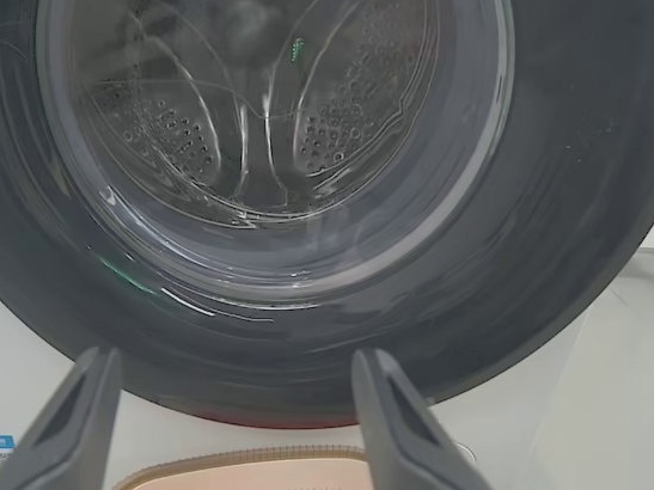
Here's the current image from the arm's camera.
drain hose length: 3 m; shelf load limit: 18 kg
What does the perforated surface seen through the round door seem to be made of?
It seems to be made of metal.
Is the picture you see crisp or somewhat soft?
The picture is somewhat soft, with smeared fine detail.
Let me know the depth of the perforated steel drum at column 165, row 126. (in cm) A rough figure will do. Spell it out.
forty-three centimetres
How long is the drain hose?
The drain hose is 3 m long.
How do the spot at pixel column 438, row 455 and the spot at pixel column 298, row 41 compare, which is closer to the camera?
the spot at pixel column 438, row 455
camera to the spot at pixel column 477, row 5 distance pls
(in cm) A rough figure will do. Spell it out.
thirty-eight centimetres
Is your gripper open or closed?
My gripper is open, with a wide gap between its two fingers.
